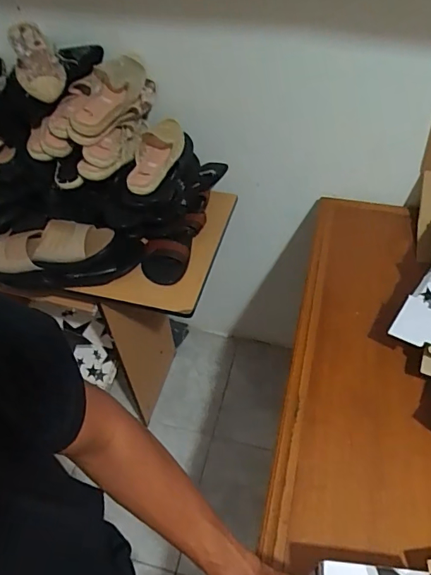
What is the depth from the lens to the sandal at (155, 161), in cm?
97.0
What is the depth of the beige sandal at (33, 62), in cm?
87.3
